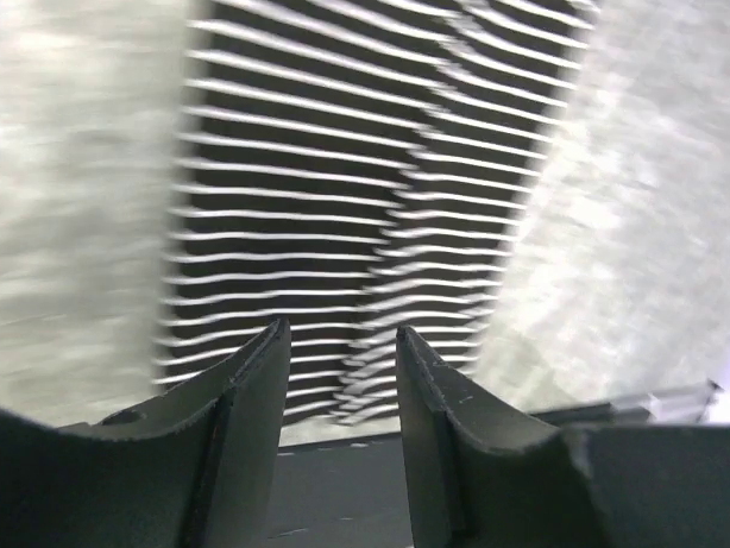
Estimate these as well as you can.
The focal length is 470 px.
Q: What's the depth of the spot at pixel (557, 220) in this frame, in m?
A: about 0.31 metres
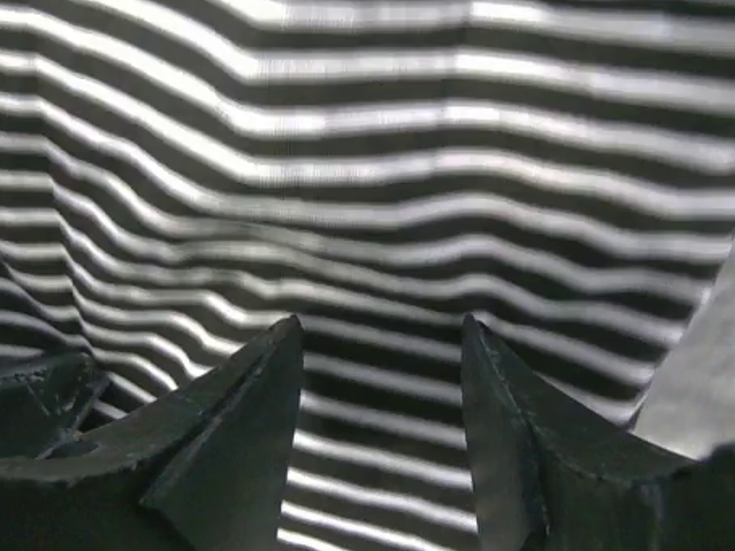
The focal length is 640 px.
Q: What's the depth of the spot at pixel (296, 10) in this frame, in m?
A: about 0.12 metres
